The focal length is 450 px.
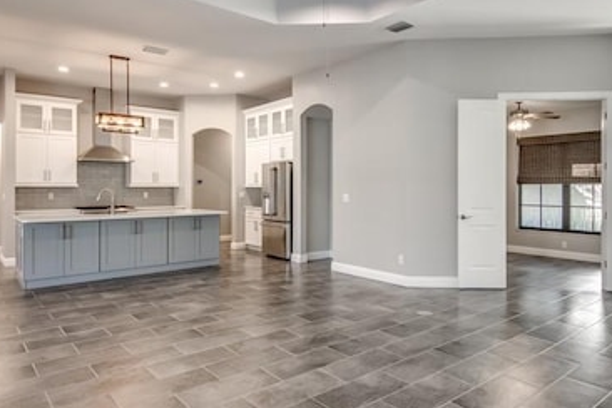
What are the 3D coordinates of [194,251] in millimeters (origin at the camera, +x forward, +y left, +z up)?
(7205, 1679, -724)

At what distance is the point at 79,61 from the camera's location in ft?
23.3

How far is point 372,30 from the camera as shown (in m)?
5.35

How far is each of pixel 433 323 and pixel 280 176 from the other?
14.4 ft

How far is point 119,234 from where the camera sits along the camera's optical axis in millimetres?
6558

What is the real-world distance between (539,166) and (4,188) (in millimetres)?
9477

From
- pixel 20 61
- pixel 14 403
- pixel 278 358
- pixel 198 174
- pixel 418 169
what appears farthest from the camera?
pixel 198 174

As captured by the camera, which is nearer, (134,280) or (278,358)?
(278,358)

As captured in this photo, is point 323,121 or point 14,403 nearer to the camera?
point 14,403

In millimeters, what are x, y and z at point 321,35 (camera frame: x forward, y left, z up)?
(5597, -227, 2136)

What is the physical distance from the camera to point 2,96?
822 centimetres

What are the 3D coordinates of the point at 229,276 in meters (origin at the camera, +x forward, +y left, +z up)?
(6.60, 1.05, -1.03)

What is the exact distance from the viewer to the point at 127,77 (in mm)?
7846

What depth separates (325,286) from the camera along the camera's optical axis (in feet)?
19.0

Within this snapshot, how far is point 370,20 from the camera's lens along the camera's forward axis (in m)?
5.05

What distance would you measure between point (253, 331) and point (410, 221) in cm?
261

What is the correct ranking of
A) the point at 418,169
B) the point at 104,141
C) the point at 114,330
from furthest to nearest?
1. the point at 104,141
2. the point at 418,169
3. the point at 114,330

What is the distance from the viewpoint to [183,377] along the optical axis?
3182 mm

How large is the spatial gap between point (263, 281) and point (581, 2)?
4973 mm

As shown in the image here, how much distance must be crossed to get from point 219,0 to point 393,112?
251 cm

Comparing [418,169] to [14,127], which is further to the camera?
[14,127]

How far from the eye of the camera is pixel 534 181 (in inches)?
323

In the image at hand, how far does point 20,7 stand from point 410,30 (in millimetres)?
4259
